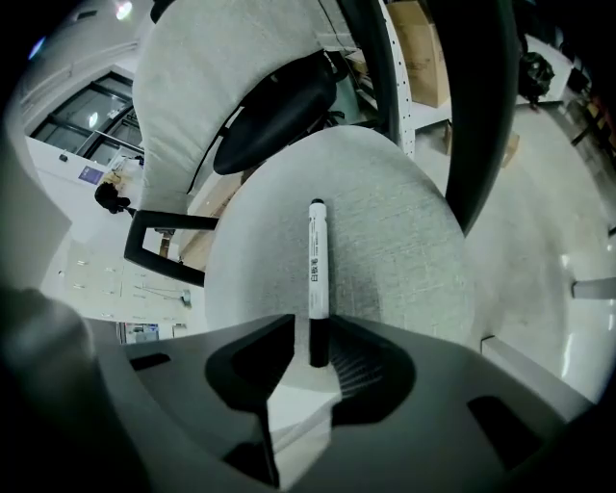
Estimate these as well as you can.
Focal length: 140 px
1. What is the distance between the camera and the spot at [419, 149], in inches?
22.1 in.
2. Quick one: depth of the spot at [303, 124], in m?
0.337 m.
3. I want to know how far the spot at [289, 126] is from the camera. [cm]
33.4 cm.
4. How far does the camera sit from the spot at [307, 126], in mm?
350 mm.
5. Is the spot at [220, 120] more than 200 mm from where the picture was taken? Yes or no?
Yes.
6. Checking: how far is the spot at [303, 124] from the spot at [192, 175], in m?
0.327 m.
